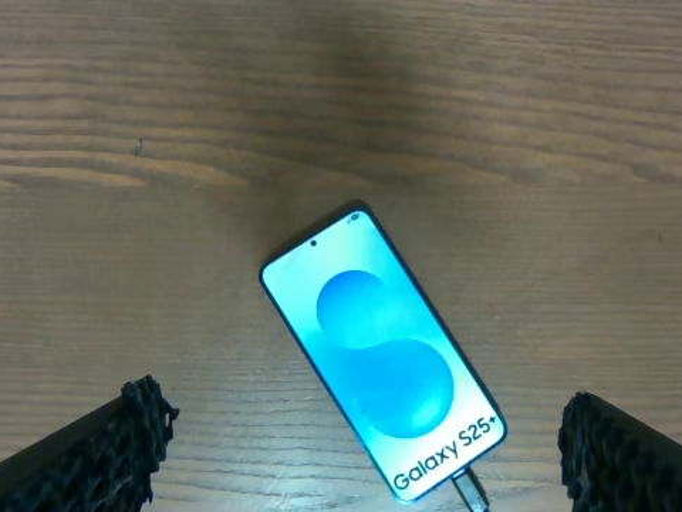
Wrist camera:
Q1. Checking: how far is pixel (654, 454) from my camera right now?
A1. Approximately 66mm.

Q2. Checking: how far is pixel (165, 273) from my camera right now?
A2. Approximately 273mm.

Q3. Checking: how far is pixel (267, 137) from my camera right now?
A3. Approximately 283mm.

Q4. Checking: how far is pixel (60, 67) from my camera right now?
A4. Approximately 287mm.

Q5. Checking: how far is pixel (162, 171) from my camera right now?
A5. Approximately 280mm.

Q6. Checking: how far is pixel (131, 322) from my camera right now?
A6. Approximately 270mm.

